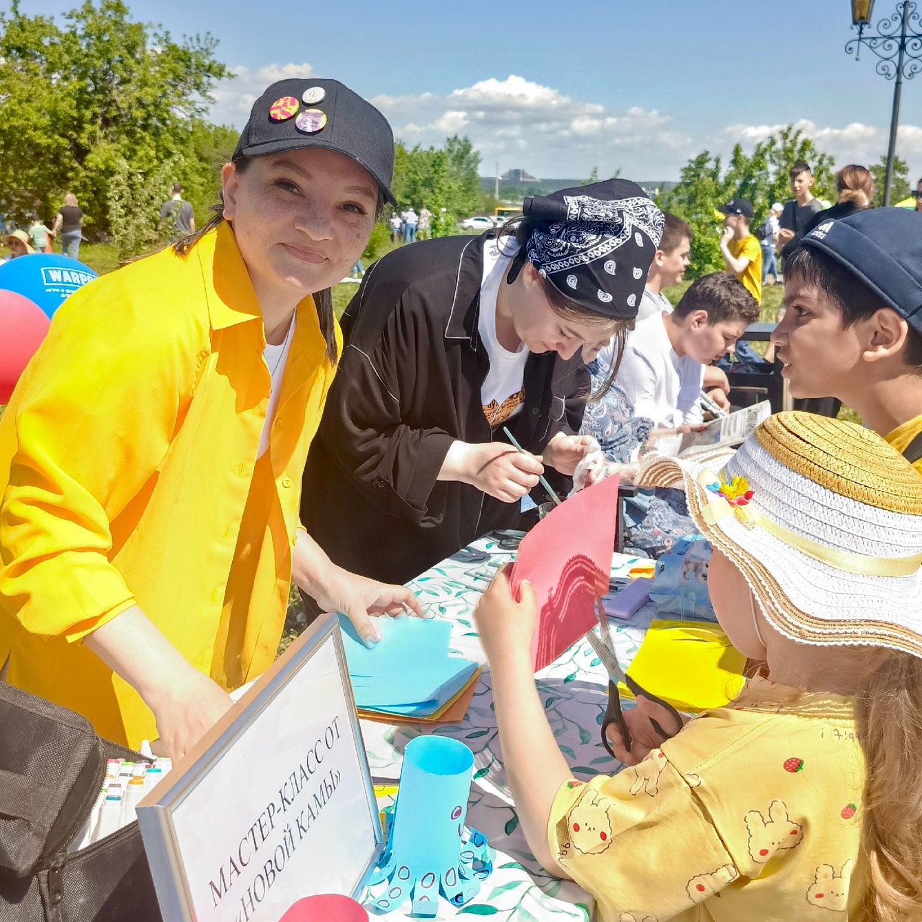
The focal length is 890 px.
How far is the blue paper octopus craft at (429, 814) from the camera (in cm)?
112.2
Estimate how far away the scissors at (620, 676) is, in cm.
143.1
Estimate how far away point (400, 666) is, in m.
1.636
